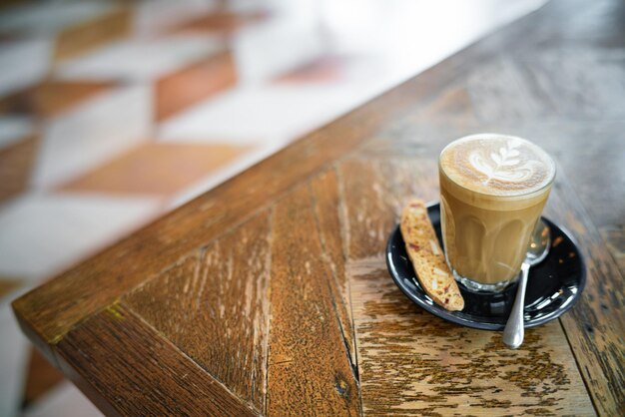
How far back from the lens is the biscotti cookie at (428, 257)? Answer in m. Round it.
0.70 meters
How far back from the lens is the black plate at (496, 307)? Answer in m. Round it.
0.66 meters
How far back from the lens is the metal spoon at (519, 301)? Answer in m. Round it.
0.64 meters
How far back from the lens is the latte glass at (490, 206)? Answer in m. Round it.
0.66 meters
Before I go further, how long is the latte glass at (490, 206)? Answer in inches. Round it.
4 inches
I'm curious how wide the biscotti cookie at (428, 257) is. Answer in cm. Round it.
2 centimeters
